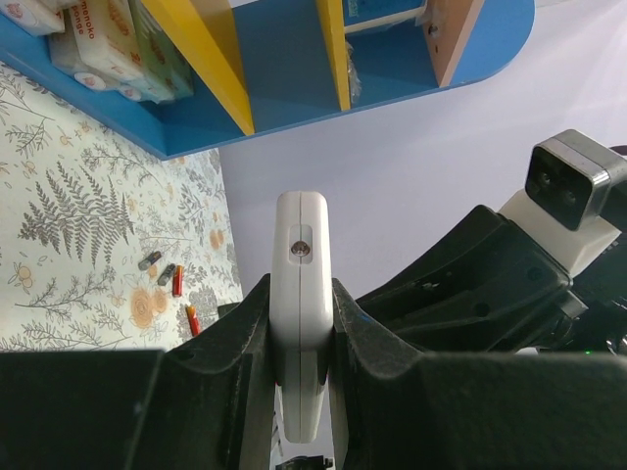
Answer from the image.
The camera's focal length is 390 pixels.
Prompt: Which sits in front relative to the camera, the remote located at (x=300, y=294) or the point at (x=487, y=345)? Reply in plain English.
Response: The nearer one is the remote located at (x=300, y=294).

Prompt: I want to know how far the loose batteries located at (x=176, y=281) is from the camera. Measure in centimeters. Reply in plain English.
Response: 50.4 cm from the camera.

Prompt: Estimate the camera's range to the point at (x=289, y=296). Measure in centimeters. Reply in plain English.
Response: 9.8 cm, roughly.

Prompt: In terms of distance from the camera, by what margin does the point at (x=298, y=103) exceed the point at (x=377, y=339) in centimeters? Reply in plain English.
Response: My estimate is 44.0 cm.

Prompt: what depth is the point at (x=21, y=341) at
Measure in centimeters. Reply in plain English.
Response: The point at (x=21, y=341) sits about 26.7 cm away.

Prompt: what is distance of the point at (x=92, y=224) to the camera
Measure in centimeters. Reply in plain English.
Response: The camera is 37.0 cm from the point at (x=92, y=224).

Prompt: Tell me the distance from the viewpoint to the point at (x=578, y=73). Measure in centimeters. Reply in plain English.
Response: Approximately 78.4 cm.

